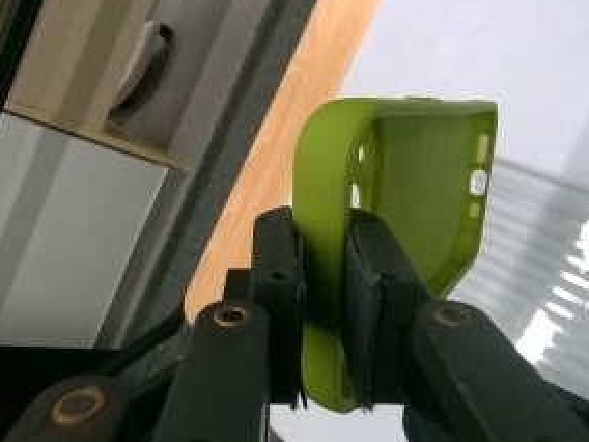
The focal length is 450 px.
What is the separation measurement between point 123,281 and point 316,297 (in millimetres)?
1565

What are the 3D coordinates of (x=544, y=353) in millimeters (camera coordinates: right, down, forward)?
(150, 80, 278)

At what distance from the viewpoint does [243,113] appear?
142.6cm

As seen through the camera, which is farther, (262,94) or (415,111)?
(262,94)

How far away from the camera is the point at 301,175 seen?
0.10 metres

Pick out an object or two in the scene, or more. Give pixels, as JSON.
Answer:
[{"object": "phone case", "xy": [411, 179]}, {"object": "clear tray", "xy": [587, 272]}]

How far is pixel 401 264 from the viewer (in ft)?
0.27

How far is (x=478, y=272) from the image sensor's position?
30.9 cm

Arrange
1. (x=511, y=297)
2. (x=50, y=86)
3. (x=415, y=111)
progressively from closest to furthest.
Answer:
(x=415, y=111) → (x=511, y=297) → (x=50, y=86)

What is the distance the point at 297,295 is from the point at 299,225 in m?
0.02

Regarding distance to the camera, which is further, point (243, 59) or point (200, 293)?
point (243, 59)

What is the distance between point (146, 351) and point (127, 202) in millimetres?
474

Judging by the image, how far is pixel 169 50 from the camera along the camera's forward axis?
1732 mm

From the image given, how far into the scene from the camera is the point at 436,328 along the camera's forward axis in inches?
2.72

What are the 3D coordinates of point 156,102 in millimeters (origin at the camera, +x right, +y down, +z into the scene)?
(-540, -461, 1726)

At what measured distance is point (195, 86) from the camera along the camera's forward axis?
1593 millimetres

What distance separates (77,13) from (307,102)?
39.16 inches

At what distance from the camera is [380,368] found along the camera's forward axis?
0.265 feet
